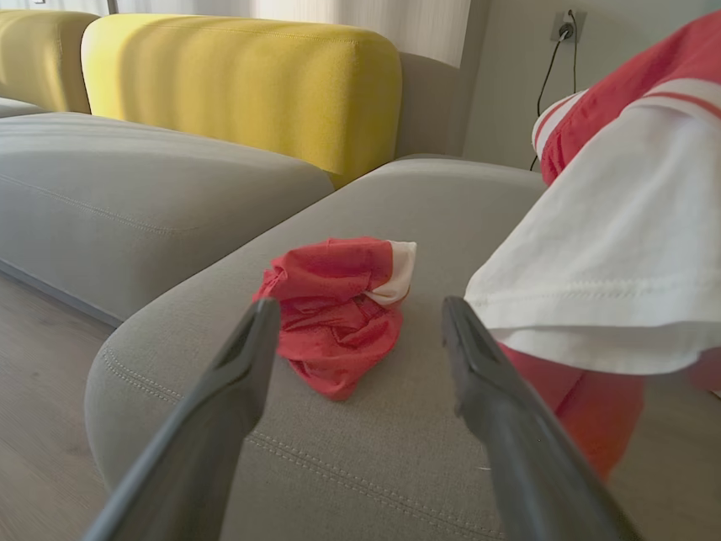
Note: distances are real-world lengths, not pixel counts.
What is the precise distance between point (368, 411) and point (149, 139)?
102.1 centimetres

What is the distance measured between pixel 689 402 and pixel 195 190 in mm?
1167

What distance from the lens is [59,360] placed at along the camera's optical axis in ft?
2.88

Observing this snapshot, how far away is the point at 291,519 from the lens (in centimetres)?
35.6

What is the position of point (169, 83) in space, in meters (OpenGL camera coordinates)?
(-0.584, 0.571, -1.245)

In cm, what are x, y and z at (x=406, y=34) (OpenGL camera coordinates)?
(13.3, 69.2, -117.8)

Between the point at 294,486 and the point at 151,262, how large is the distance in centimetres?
54.0

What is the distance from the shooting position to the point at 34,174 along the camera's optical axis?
869 millimetres

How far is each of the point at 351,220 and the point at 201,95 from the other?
2.622 feet

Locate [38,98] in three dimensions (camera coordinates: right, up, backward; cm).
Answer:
(-124.1, 66.4, -155.5)

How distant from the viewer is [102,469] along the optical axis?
487 millimetres

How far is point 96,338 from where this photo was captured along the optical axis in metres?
0.94

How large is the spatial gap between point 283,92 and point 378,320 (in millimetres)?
873

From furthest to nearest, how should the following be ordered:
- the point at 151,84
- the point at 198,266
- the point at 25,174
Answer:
the point at 151,84
the point at 25,174
the point at 198,266

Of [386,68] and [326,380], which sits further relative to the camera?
[386,68]

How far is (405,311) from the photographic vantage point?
484 millimetres

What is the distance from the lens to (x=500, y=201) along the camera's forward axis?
32.55 inches

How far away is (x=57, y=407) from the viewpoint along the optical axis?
773mm

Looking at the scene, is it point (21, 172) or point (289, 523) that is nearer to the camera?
point (289, 523)

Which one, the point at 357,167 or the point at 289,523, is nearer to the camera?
the point at 289,523

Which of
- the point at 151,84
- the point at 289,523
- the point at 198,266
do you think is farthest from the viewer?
the point at 151,84

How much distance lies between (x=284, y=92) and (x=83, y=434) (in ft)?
2.90

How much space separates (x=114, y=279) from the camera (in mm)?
797
